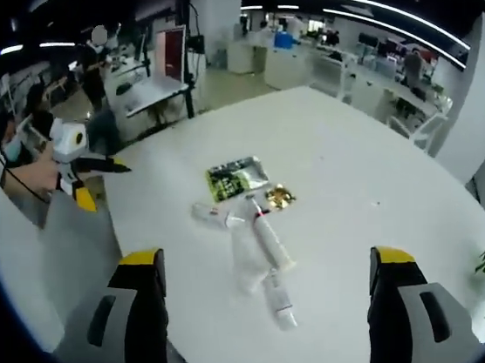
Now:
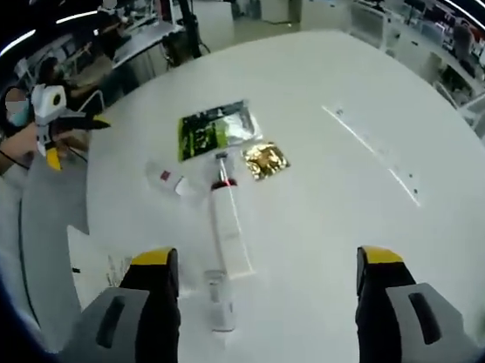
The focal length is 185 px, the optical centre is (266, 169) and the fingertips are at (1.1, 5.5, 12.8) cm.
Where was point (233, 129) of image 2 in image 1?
[252, 177]
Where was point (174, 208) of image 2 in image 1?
[224, 236]
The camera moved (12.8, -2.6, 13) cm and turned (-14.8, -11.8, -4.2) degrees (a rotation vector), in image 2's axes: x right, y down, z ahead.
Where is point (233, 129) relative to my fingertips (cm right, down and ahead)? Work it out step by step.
Match in image 1: (252, 177)
Lens distortion: small
Without the rotation = (252, 177) rotated by (14.8, 11.8, 4.2) degrees = (292, 129)
Disparity in x = 292 - 233 = 59 px
Pixels from centre = 292 - 266 = 26 px
Depth = (focal length * move right - pixels from centre * move ahead) / disparity = (185 * 12.8 - 26 * 13) / 59 = (2368 - 338) / 59 = 2030 / 59 = 34.4 cm
Right of the camera ≈ -6.4 cm
Down from the camera ≈ -7.8 cm
From the fingertips = (right, down, depth) - fingertips = (-6.4, -7.8, 34.4) - (1.1, 5.5, 12.8) = (-7.5, -13.3, 21.6) cm
Between the fingers? no
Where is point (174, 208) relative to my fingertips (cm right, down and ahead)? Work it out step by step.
Match in image 1: (224, 236)
Lens distortion: too large to triangulate
Estimated depth ≈ 26.4 cm
Right of the camera ≈ -14.7 cm
Down from the camera ≈ 6.2 cm
From the fingertips = (right, down, depth) - fingertips = (-14.7, 6.2, 26.4) - (1.1, 5.5, 12.8) = (-15.8, 0.7, 13.6) cm
Between the fingers? no
